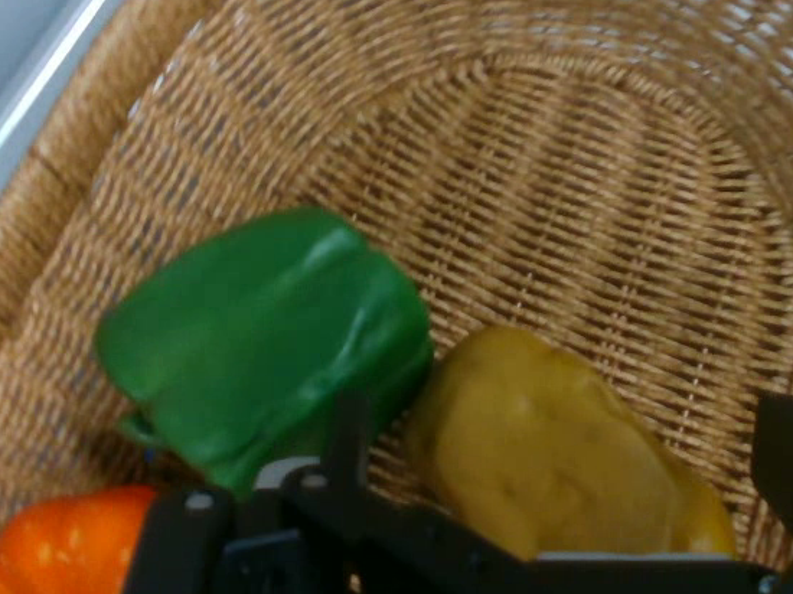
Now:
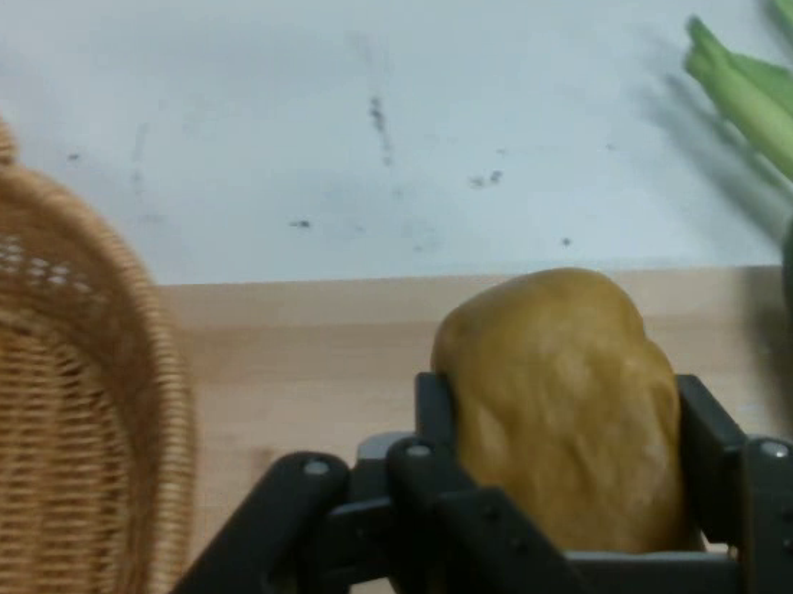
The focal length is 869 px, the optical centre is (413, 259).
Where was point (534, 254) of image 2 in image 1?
out of view
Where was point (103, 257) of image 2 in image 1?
out of view
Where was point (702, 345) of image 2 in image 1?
out of view
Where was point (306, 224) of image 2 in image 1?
out of view
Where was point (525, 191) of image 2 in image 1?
out of view
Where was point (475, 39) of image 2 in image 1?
out of view
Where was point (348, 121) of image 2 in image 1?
out of view
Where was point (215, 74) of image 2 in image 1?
out of view
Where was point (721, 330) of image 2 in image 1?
out of view
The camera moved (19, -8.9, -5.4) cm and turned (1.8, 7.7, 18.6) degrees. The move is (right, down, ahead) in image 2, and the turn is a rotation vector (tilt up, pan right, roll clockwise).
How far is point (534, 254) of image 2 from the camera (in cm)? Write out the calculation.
Same point in image 1: out of view, so can't triangulate
Depth by eye ≈ 36.8 cm
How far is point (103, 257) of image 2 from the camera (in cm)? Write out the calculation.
Same point in image 1: out of view, so can't triangulate
Depth by eye ≈ 30.8 cm
